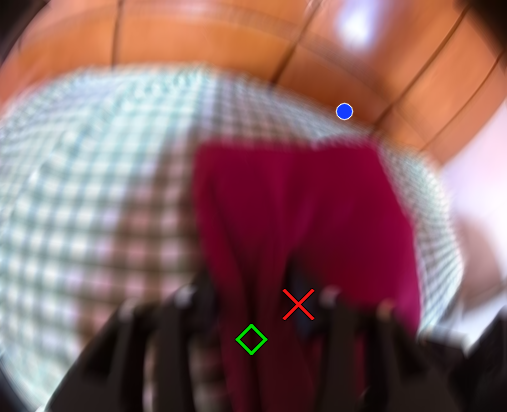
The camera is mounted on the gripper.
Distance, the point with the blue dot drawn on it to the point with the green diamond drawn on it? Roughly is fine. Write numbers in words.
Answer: Fifty-nine centimetres
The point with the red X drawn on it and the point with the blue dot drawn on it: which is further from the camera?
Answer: The point with the blue dot drawn on it
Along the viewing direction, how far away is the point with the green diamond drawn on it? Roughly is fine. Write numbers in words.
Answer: Nine centimetres
